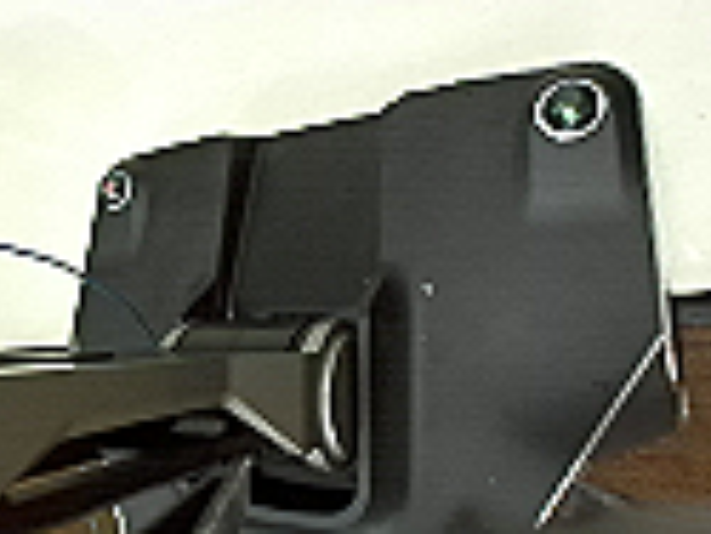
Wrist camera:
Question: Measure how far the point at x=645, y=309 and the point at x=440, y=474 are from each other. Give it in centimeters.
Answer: 20.5 cm.

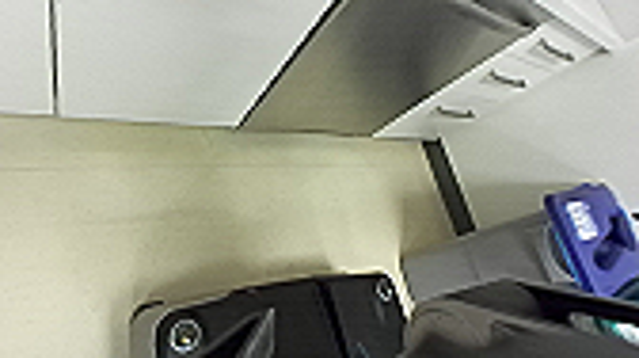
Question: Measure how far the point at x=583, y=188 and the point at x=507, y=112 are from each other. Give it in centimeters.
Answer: 57.0 cm.

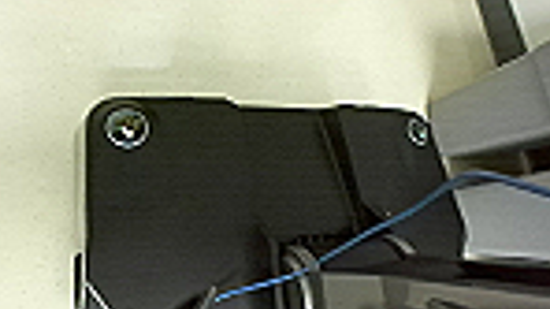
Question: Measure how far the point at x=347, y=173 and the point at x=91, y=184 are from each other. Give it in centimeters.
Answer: 40.4 cm.

